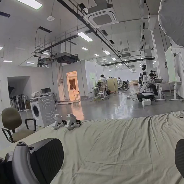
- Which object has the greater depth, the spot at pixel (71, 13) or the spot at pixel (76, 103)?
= spot at pixel (76, 103)
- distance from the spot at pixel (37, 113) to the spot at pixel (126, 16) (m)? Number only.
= 6.79
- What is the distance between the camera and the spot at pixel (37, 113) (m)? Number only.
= 2.78
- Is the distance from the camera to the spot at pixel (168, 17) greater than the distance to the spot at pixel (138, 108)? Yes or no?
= No.
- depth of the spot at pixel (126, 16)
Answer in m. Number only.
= 5.03
